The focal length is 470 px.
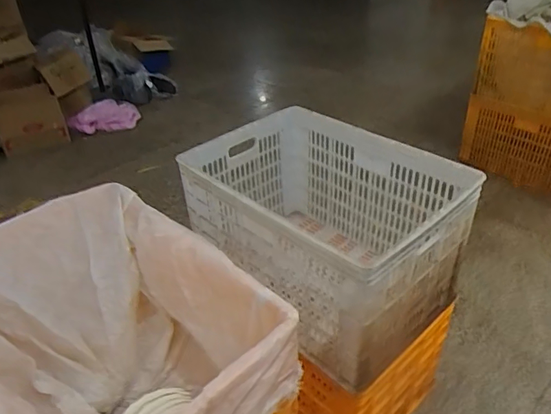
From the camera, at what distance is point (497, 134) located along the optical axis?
103.39 inches

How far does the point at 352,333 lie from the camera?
3.425ft

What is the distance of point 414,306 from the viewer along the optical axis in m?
1.20

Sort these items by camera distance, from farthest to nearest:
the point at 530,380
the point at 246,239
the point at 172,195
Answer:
1. the point at 172,195
2. the point at 530,380
3. the point at 246,239

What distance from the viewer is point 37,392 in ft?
3.12

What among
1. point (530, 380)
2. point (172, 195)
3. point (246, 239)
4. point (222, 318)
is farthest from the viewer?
point (172, 195)

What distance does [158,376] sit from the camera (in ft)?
3.70

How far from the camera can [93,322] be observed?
1050mm

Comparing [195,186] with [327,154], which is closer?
[195,186]

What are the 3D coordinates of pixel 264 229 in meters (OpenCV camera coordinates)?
(-0.026, 0.052, 1.103)

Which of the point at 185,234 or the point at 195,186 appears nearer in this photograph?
the point at 185,234

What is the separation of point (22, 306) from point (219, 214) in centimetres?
52.4

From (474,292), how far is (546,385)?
457 mm

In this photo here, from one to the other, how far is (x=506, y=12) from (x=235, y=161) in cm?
186.5

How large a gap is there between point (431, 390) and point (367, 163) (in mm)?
794

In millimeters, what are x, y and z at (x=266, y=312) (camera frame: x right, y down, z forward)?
(-15, 185, 830)

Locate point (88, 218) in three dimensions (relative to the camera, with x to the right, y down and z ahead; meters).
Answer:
(-0.434, 0.028, 1.096)

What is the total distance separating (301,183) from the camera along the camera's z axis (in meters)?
1.69

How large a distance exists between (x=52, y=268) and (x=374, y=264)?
0.74 metres

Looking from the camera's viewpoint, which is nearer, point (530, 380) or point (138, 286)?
point (138, 286)

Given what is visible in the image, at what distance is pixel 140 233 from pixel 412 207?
0.75 meters

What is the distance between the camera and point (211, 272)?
3.054ft

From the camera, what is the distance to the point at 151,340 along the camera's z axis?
3.781 feet
